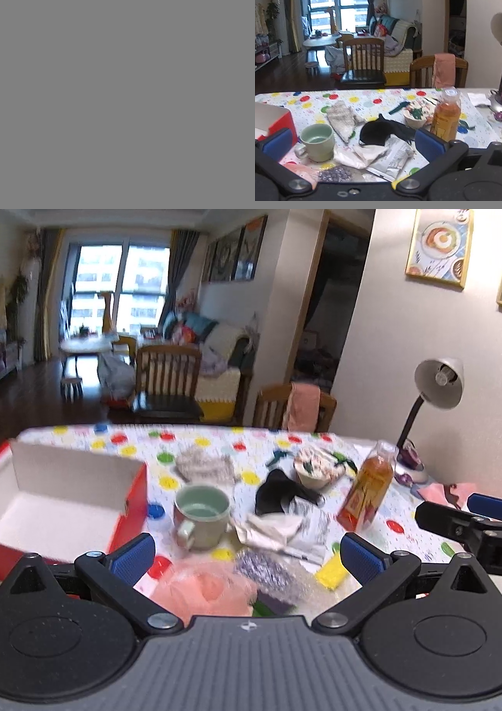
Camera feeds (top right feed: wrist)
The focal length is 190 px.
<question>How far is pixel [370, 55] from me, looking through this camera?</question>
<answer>79.9 inches</answer>
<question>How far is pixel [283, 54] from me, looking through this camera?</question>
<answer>171.7 inches</answer>
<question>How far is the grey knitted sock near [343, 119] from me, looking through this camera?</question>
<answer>22.6 inches</answer>
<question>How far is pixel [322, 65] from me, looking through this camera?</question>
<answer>140.4 inches</answer>
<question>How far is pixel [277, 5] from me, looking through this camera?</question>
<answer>149.0 inches</answer>
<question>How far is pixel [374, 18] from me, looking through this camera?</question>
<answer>166.6 inches</answer>
